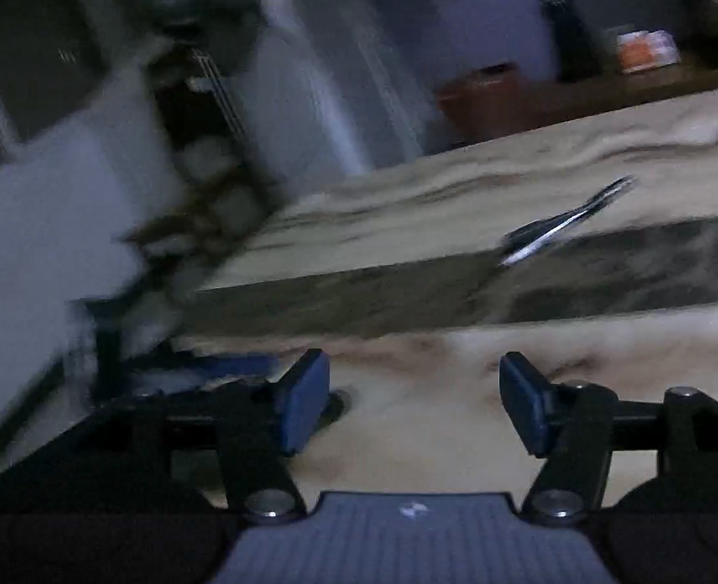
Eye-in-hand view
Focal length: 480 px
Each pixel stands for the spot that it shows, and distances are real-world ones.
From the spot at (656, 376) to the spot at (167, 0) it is 50.3 in.
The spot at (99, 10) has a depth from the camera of 88.9 in.
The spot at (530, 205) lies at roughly 18.4 in from the camera.
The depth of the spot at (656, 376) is 9.5 in.
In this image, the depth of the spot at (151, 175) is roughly 90.5 in.
